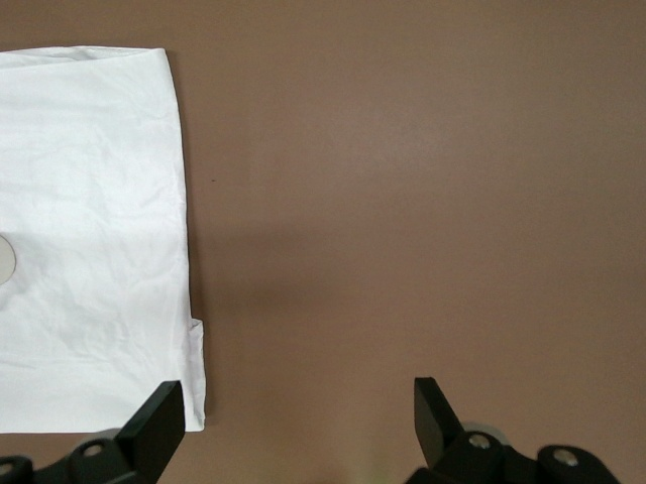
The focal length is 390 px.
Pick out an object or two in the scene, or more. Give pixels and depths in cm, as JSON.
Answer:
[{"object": "cloth", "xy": [91, 202], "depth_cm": 59.1}, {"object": "mug", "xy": [5, 264], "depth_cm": 58.3}]

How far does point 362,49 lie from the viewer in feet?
1.84

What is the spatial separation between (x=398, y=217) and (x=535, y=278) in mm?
240

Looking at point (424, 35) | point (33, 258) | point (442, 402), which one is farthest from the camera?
point (33, 258)

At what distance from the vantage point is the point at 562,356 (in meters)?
0.63

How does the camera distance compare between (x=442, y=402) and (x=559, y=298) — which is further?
(x=559, y=298)

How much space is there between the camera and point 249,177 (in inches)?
23.34

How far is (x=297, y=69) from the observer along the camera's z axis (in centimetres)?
56.7

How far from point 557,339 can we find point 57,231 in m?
0.81

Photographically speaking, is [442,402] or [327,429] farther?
[327,429]

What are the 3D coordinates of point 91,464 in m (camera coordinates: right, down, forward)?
(-0.059, 0.056, 0.098)

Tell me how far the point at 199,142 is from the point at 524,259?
20.93 inches

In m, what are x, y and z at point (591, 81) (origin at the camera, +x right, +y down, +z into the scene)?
(0.390, -0.238, 0.565)

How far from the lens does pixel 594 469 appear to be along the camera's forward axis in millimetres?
91

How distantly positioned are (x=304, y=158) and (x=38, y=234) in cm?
42.4

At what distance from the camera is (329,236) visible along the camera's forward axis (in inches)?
23.85

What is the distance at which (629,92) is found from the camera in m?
0.57

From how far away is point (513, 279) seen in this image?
24.15 inches
